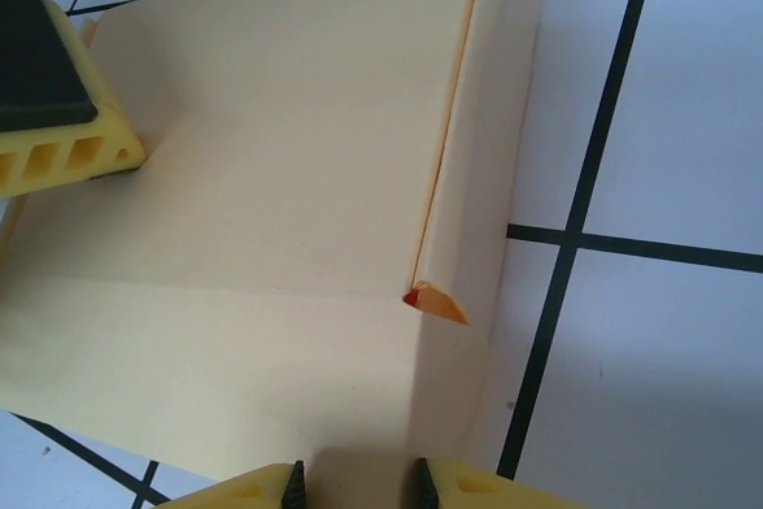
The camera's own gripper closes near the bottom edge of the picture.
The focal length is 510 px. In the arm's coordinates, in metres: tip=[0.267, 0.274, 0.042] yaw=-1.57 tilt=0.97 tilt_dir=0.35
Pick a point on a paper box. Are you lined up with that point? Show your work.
Paper box: pixel (201, 310)
Spot straight below the gripper: (358, 489)
Gap right in the image ≈ -0.031 m
Gap up in the image ≈ 0.037 m
Image right, in the arm's axes = (cos(yaw), sin(yaw)) = (cos(-1.57), sin(-1.57)) = (0.001, -1.000)
Image up, in the arm's axes = (-sin(yaw), cos(yaw)) = (1.000, 0.001)
Move = gap right · image right + gap up · image up = -0.031 · (0.001, -1.000) + 0.037 · (1.000, 0.001) = (0.037, 0.031) m
Target = tip + move = (0.267, 0.274) + (0.037, 0.031) = (0.304, 0.305) m
Length of the move = √(0.037² + 0.031²) = 0.048 m
Lined up (within 0.02 m)? 0.048 ≥ 0.02, so no
